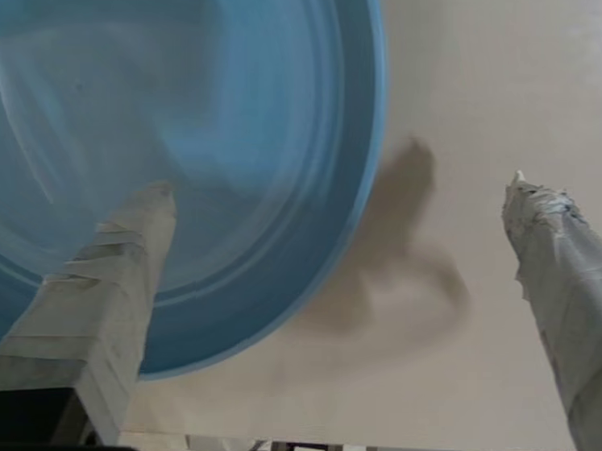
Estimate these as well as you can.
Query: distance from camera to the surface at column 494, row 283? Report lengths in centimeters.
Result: 17.0
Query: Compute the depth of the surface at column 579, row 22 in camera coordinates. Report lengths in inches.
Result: 5.5
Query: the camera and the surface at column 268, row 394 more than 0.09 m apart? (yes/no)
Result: Yes
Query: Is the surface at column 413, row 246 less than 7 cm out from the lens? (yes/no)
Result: No
